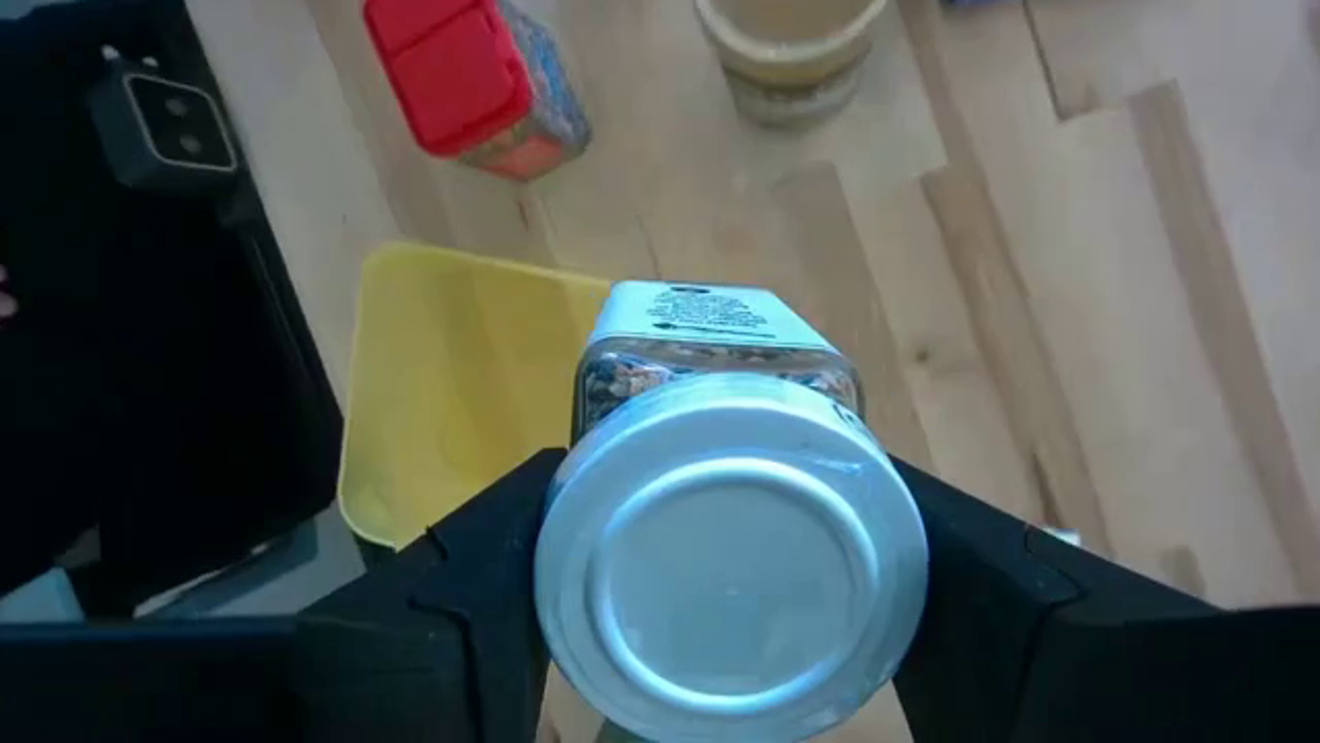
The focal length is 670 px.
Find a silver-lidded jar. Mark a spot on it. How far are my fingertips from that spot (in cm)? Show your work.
Where the fingertips would meet: at (722, 479), depth: about 10.9 cm
Silver-lidded jar: at (731, 547), depth: about 7.7 cm
Forward = object depth - fingertip depth = 7.7 - 10.9 = -3.2 cm
Right of the fingertips: about -0.2 cm
Down from the fingertips: about 0.2 cm
Distance = sqrt(forward^2 + right^2 + down^2) = sqrt((-3.2)^2 + (-0.2)^2 + 0.2^2) = 3.2 cm
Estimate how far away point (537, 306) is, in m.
0.323
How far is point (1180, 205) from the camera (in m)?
0.263
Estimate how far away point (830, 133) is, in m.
0.287
